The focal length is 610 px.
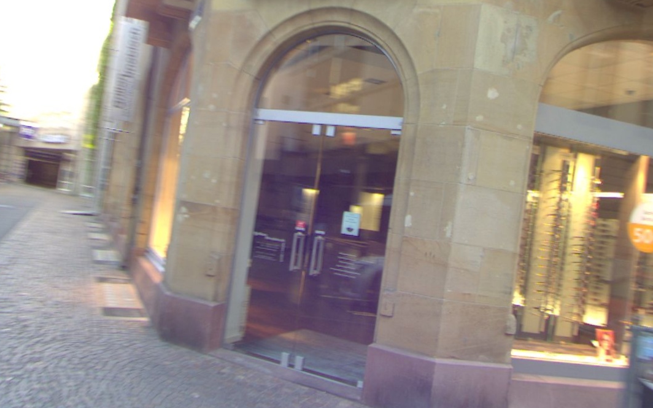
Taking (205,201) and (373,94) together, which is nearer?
(205,201)

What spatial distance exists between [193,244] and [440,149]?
96.4 inches

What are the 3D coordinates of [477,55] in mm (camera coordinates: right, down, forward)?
(1170, -1123, 4919)

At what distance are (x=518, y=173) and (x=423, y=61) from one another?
3.79ft

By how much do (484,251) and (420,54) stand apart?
161cm

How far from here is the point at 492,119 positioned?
4980mm

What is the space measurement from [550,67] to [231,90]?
9.10 ft

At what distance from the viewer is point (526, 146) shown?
510 cm

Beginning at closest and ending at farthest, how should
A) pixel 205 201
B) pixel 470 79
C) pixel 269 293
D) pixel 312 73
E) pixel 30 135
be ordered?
pixel 470 79 → pixel 205 201 → pixel 312 73 → pixel 269 293 → pixel 30 135

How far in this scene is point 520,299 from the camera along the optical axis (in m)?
5.74

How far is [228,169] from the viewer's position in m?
5.71

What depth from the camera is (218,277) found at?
5.63 m

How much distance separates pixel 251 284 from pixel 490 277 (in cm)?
261

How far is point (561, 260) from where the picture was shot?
20.1 ft

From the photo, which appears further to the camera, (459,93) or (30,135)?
(30,135)

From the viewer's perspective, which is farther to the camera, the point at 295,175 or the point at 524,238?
the point at 295,175

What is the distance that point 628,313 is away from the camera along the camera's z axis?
621cm

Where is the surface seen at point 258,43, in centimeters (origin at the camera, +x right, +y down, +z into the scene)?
(-64, -145, 562)

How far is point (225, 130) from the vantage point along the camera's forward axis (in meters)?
5.71

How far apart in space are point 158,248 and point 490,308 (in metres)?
5.43

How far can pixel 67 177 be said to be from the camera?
154ft

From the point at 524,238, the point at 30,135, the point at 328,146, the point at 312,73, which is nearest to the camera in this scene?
the point at 524,238

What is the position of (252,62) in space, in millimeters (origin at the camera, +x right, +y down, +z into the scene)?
(-703, -1291, 5680)
